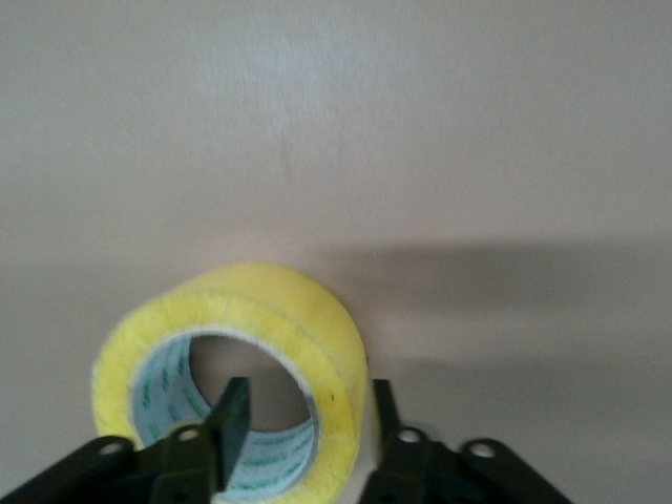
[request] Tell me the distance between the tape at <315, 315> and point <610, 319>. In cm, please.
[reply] Estimated: 13.2 cm.
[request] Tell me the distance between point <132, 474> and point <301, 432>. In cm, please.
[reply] Estimated: 10.4 cm.
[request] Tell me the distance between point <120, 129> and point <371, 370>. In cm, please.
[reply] Estimated: 17.1 cm.
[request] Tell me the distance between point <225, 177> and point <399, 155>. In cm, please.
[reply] Estimated: 8.3 cm.
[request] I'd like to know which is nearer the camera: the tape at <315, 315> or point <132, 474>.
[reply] Point <132, 474> is closest.
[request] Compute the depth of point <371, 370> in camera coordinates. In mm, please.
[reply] The depth is 202 mm.
